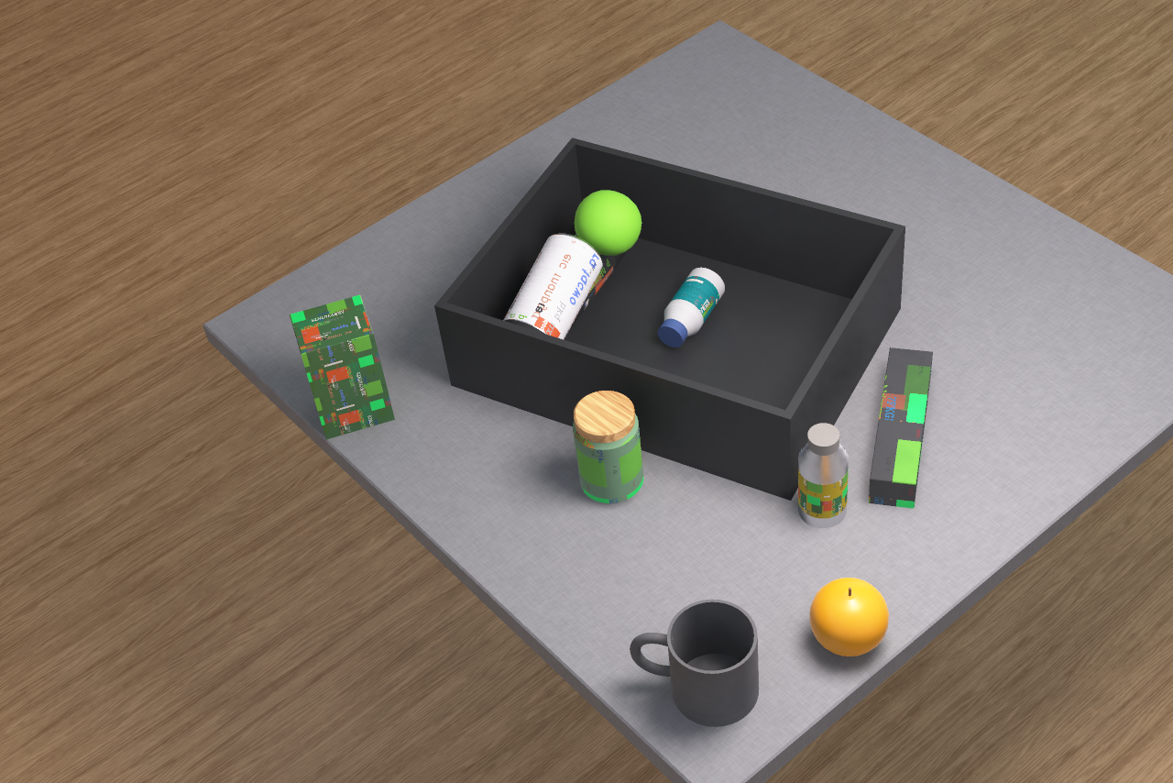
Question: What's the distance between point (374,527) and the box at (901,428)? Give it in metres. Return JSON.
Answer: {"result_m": 1.05}

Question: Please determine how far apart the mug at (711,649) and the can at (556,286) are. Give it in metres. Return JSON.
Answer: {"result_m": 0.43}

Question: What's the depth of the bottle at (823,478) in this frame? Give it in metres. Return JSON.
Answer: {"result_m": 1.63}

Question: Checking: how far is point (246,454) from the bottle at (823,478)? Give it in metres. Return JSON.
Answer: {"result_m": 1.28}

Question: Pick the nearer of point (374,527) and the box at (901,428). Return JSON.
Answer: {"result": "box at (901,428)"}

